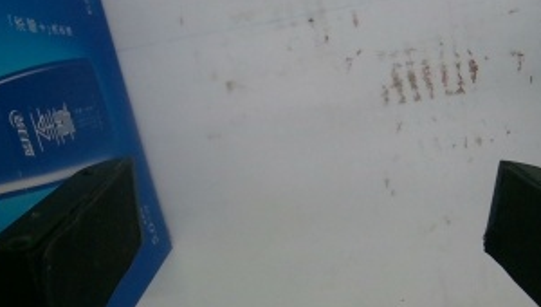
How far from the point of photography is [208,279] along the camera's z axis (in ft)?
1.098

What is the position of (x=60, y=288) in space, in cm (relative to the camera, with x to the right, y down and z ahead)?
(-3.5, 2.2, 6.4)

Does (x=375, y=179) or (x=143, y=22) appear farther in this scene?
(x=375, y=179)

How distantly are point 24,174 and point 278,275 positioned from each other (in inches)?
8.64

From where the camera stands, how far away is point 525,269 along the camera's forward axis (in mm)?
80

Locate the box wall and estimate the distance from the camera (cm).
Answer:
(35,103), 18.7 cm

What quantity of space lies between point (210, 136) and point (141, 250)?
9.7cm

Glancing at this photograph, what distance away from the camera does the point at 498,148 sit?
0.986 ft

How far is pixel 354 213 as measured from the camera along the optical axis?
317 mm

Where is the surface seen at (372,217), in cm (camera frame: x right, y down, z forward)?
(8.3, 5.2, 31.7)

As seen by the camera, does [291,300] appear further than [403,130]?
Yes

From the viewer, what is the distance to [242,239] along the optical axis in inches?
12.79

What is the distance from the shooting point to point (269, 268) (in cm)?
33.1

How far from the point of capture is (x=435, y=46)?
0.928 ft

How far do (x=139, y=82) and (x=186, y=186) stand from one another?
89 mm

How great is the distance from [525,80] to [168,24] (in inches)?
10.53

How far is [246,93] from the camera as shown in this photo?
29.5 centimetres

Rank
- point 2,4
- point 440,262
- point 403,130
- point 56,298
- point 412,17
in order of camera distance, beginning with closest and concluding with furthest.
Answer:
1. point 56,298
2. point 2,4
3. point 412,17
4. point 403,130
5. point 440,262
